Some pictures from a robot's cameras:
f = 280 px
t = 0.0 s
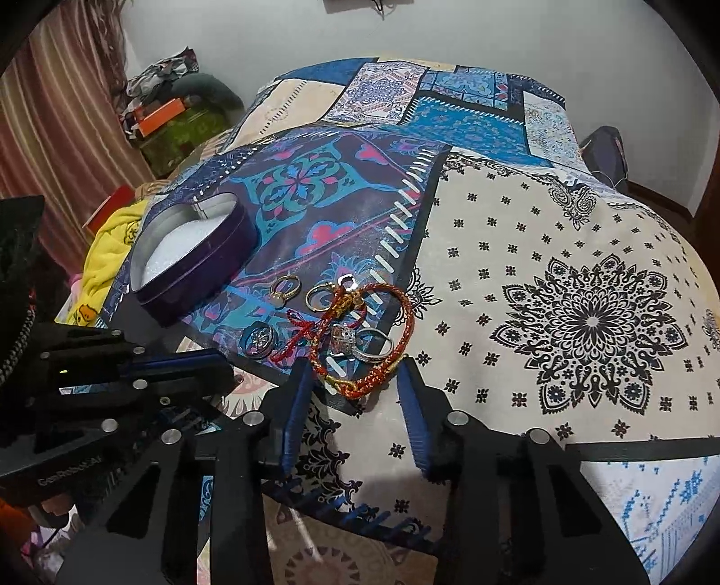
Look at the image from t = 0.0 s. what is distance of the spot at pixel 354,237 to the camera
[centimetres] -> 17.5
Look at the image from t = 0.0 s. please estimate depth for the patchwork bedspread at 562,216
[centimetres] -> 14.7
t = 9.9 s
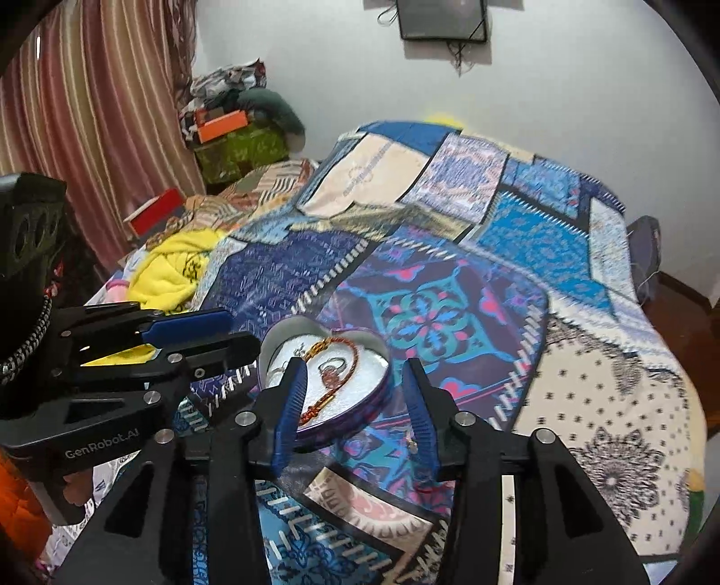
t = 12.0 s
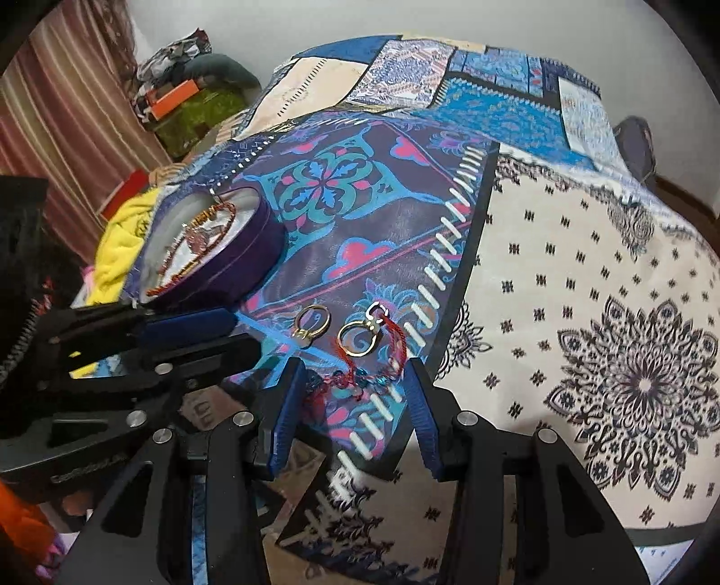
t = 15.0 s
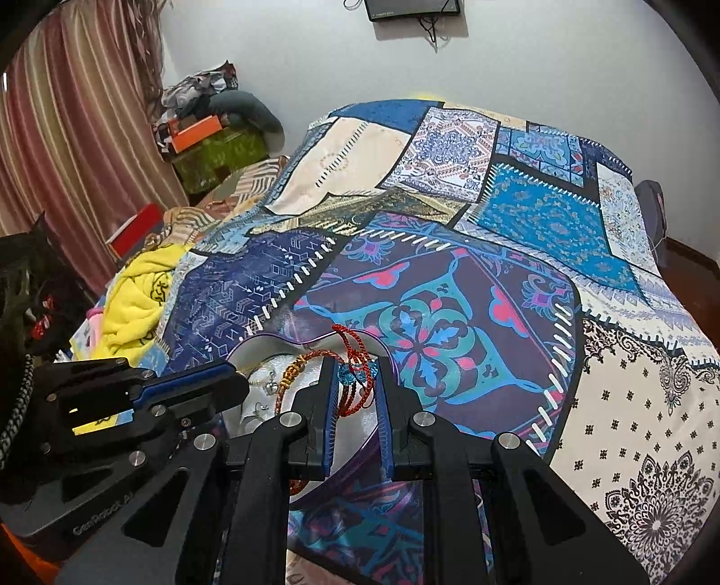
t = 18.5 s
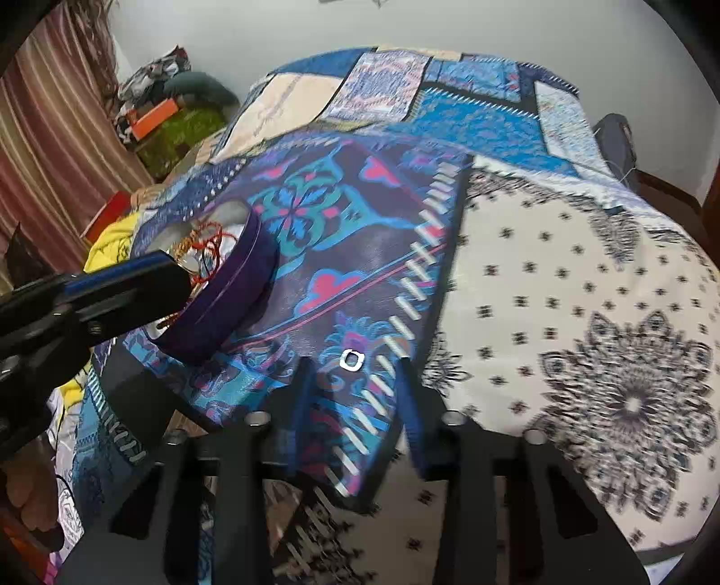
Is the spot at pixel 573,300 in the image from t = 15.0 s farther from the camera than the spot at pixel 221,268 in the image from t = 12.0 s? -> yes
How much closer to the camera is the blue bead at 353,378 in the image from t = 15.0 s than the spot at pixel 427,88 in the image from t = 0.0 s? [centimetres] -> 32.1
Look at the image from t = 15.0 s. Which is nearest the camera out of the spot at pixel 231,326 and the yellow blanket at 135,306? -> spot at pixel 231,326
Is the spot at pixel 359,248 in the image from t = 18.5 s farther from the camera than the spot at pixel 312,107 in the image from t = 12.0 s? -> no
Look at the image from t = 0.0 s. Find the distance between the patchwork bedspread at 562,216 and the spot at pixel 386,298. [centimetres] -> 14.0
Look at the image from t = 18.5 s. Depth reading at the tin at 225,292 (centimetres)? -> 13.3
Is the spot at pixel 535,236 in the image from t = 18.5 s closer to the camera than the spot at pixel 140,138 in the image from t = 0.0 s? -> yes
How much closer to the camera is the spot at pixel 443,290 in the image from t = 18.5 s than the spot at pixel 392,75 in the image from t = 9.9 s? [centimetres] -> 91.8
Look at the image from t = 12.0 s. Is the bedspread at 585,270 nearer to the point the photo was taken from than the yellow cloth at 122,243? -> yes
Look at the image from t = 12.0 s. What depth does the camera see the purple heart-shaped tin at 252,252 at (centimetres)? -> 14.3
